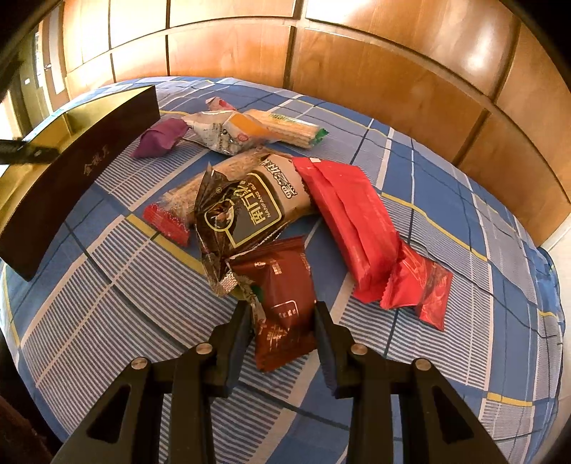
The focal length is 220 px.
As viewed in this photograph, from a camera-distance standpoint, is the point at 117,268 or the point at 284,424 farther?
the point at 117,268

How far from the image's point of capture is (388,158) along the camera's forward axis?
24.6 centimetres

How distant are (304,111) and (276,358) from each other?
329mm

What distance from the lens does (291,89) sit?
376 mm

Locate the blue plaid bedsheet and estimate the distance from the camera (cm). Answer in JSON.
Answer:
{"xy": [464, 221], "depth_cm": 20.8}

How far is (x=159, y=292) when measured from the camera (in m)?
0.12

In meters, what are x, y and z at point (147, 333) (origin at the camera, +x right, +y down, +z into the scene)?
(-0.077, 0.049, 0.103)

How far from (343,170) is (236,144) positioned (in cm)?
9.5

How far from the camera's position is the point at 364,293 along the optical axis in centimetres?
13.1

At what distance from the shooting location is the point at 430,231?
0.607 feet

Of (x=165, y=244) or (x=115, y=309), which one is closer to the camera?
(x=115, y=309)

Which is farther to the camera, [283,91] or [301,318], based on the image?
[283,91]

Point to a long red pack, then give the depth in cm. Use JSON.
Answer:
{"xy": [350, 214], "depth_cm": 14.3}

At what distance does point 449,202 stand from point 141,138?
0.37 m

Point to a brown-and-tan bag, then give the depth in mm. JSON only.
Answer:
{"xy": [246, 211], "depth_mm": 128}

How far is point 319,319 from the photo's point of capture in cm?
9.8

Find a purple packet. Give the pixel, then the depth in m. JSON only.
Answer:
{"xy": [157, 141], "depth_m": 0.166}

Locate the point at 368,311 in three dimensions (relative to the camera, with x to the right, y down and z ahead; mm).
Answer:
(58, 41, 132)

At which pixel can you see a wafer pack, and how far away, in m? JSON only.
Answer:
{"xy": [286, 130], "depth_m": 0.215}

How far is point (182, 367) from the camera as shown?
0.06 metres

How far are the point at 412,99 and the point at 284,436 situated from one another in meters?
0.48

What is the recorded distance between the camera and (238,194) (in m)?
0.13

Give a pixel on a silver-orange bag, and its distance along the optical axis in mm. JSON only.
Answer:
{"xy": [228, 134], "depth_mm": 170}
